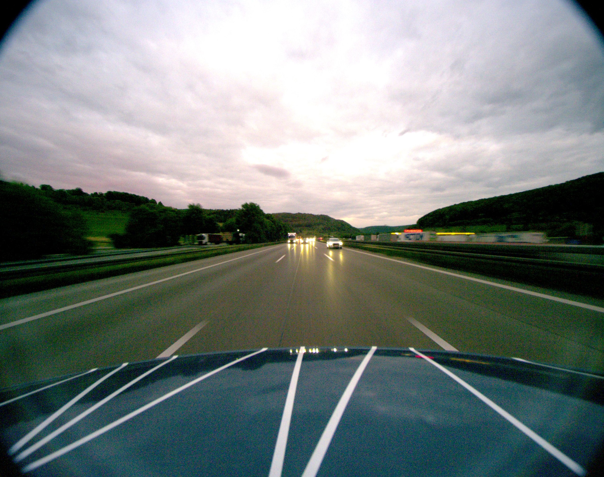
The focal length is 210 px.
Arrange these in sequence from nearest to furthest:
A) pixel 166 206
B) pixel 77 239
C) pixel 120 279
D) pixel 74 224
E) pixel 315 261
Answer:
pixel 120 279, pixel 315 261, pixel 77 239, pixel 74 224, pixel 166 206

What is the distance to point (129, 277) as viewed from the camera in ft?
33.7

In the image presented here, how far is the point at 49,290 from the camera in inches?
304

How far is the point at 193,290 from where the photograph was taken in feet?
23.5

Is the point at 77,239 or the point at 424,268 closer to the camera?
the point at 424,268

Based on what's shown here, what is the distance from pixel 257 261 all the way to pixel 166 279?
7.37 metres

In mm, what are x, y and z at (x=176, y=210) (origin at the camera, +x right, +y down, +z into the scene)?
(-40788, -9610, 67993)

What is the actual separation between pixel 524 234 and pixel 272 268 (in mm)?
59228

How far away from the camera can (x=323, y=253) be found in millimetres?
21551

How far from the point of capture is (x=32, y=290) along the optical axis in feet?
24.0

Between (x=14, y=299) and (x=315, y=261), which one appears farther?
(x=315, y=261)

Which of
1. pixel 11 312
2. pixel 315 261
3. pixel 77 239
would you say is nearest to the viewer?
pixel 11 312

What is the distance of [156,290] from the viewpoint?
7442mm

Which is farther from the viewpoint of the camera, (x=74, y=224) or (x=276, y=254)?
(x=74, y=224)

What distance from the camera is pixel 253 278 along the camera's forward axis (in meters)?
9.14

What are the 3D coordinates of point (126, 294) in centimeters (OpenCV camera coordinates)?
(-583, 176, 700)

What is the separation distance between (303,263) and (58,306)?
10557mm

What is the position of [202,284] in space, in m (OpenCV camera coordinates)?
(-3.95, 1.69, 8.33)

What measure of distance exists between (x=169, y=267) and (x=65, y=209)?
141 ft

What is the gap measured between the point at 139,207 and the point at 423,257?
237 feet

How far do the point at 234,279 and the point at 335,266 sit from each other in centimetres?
581

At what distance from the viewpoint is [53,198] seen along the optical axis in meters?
38.3

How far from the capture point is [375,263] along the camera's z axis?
1304 cm
